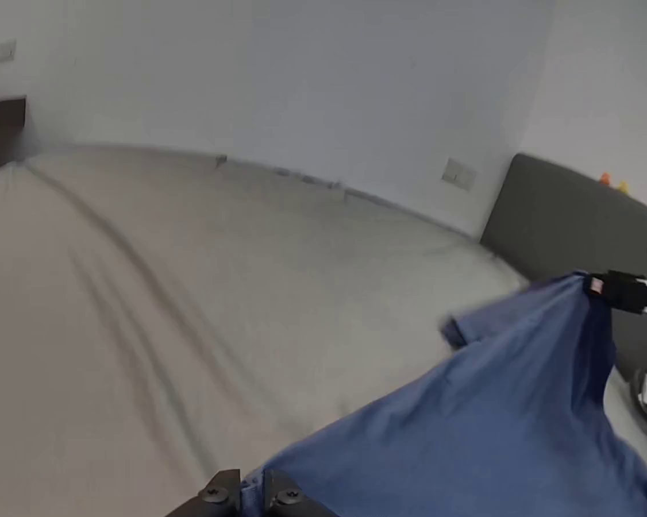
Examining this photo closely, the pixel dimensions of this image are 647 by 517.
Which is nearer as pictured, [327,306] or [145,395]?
[145,395]

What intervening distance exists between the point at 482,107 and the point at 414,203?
58.1 centimetres

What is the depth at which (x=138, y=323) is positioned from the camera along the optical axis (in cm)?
29.2

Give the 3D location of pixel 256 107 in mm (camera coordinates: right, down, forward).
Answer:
(-234, -609, 1218)

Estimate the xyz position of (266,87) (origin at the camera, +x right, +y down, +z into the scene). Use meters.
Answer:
(-0.189, -0.684, 1.194)

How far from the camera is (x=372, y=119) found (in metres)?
1.314

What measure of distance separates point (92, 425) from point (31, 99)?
5.196 ft

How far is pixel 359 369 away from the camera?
1.151 feet

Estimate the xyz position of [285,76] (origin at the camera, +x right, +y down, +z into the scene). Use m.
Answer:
(-0.113, -0.725, 1.189)

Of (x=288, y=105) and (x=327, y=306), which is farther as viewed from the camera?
(x=288, y=105)

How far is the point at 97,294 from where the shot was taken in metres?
0.309

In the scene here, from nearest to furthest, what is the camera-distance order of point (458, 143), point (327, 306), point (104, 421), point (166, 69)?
point (104, 421)
point (327, 306)
point (166, 69)
point (458, 143)

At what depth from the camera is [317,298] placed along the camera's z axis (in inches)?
18.16

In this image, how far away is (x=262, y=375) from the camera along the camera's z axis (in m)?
0.290

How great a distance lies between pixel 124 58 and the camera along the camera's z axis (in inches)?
40.10

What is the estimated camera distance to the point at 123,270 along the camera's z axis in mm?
369

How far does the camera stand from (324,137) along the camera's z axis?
1.313 m

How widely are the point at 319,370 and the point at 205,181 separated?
0.721m

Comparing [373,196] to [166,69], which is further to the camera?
[373,196]

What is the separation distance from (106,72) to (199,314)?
1300 mm

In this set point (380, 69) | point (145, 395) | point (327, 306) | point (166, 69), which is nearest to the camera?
point (145, 395)

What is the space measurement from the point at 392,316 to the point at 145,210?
0.488 m

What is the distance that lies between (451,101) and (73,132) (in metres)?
1.612
